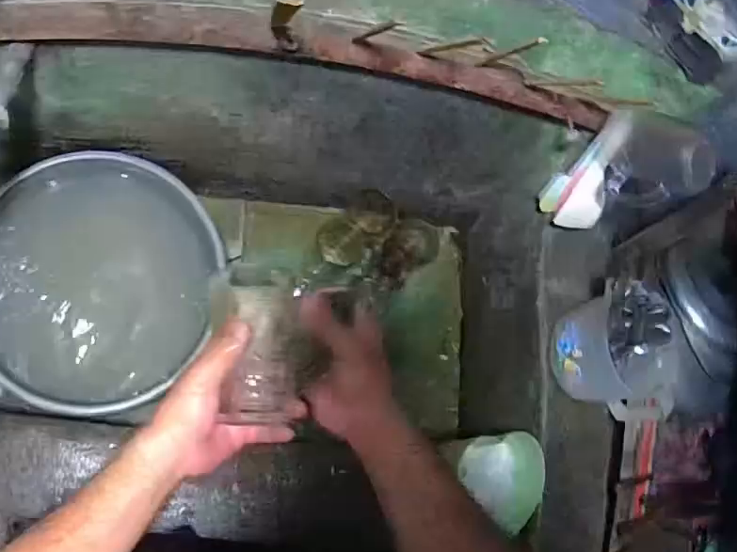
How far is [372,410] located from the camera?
46.6cm

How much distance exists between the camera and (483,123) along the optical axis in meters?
0.765

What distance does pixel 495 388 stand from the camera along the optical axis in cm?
92.0

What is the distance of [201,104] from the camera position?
0.710 m

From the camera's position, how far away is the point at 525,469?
72.3 cm

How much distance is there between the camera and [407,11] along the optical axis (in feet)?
1.800

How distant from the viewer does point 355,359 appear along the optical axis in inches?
18.27

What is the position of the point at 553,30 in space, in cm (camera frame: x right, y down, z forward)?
(21.9, -25.9, 56.9)

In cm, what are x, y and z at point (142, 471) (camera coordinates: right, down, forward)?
(-16.9, 15.2, 40.3)

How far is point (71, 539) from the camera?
0.342 metres

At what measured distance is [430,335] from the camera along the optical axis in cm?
104.4
